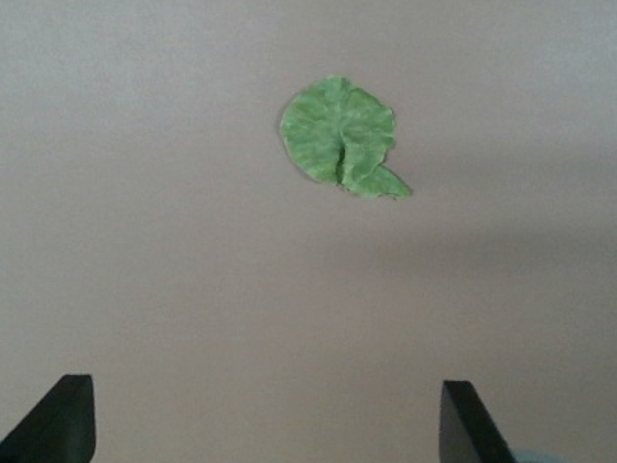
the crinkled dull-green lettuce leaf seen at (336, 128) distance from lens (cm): 60
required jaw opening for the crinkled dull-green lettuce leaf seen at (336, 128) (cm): 11
